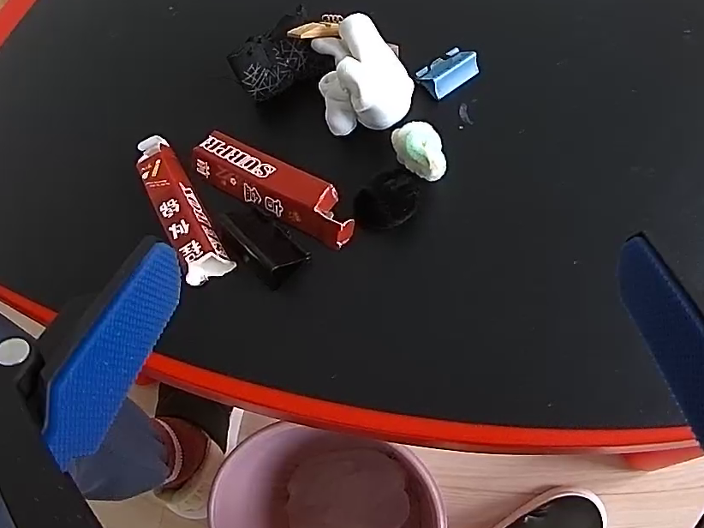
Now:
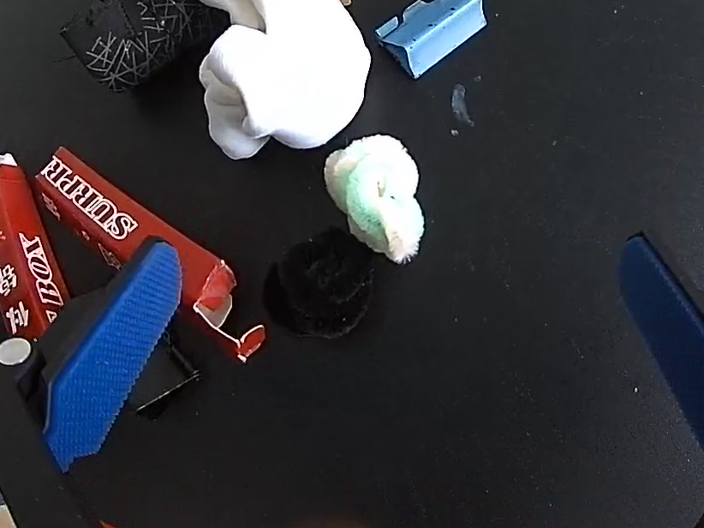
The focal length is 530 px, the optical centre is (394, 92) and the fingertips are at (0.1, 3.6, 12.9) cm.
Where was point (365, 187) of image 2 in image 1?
[416, 142]
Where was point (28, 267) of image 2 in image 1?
[187, 200]
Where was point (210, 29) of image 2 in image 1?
[317, 68]
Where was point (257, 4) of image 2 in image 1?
[353, 51]
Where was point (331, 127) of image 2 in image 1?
[395, 118]
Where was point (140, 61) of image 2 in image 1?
[273, 82]
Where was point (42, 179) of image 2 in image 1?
[200, 149]
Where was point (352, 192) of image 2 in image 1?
[408, 144]
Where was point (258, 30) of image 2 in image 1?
[358, 61]
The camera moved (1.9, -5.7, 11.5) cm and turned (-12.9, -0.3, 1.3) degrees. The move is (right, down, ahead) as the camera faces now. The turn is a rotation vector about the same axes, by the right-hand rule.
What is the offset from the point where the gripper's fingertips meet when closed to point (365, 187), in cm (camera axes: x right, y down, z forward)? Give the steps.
Match in image 1: (416, 142)
Lens distortion: small
Without the rotation = (416, 142) rotated by (12.9, 0.3, -1.3) degrees = (419, 22)
Disparity in y = 22 - 187 = -165 px
Pixels from centre = 22 - 92 = -70 px
Depth = (focal length * move down - pixels from centre * move ahead) / disparity = (530 * (-5.7) - (-70) * 11.5) / (-165) = (-3021 - (-805)) / (-165) = -2216 / (-165) = 13.4 cm
Right of the camera = (x - centre x) * depth / focal length = (365 - 394) * 13.4 / 530 = -0.7 cm
Down from the camera = (y - centre y) * depth / focal length = (187 - 92) * 13.4 / 530 = 2.4 cm
Offset = (right, down, depth) - fingertips = (-0.7, 2.4, 13.4) - (0.1, 3.6, 12.9) = (-0.8, -1.2, 0.5) cm
Between the fingers? maybe
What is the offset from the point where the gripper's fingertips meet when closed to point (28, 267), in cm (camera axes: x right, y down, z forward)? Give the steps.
Match in image 1: (187, 200)
Lens distortion: too large to triangulate
Estimated depth ~ 13.4 cm
Right of the camera ~ -11.8 cm
Down from the camera ~ 5.7 cm
Offset = (right, down, depth) - fingertips = (-11.8, 5.7, 13.4) - (0.1, 3.6, 12.9) = (-11.9, 2.1, 0.5) cm
Between the fingers? no
